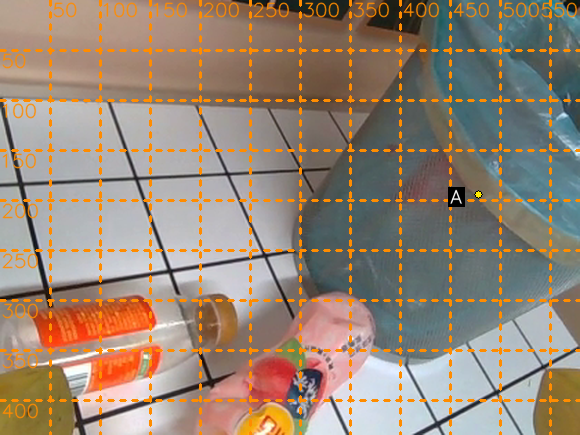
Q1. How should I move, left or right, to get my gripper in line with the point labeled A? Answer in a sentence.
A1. It's right for the point labeled A.

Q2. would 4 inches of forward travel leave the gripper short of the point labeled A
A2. Yes.

